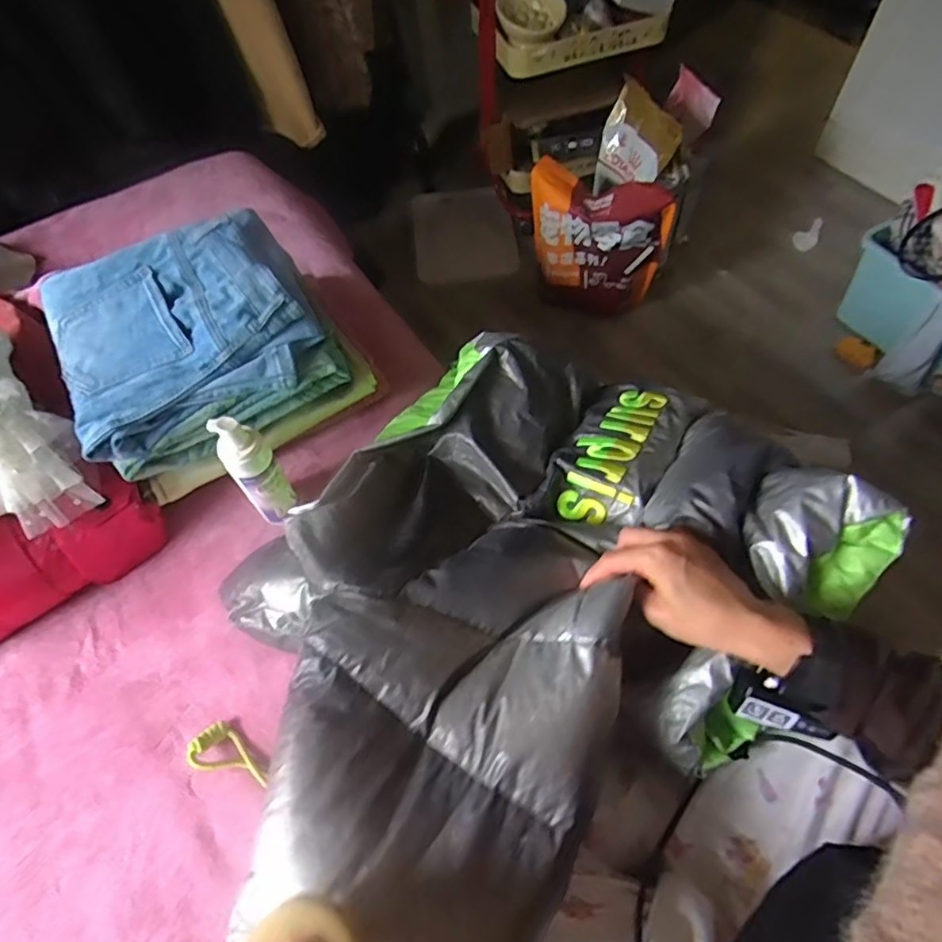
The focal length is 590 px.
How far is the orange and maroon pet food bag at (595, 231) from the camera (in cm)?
134.1
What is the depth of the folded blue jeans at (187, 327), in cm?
65.1
